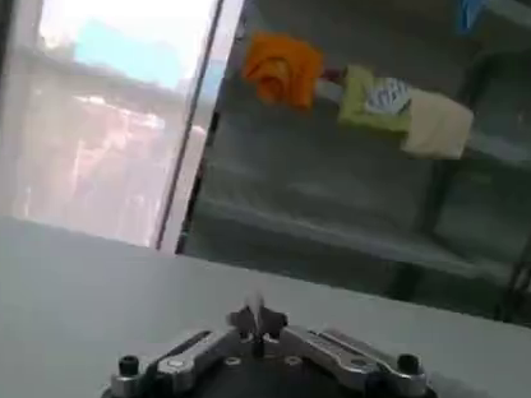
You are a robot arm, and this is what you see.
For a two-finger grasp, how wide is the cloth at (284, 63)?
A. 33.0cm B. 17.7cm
B.

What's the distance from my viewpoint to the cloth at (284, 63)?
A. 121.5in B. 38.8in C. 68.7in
B.

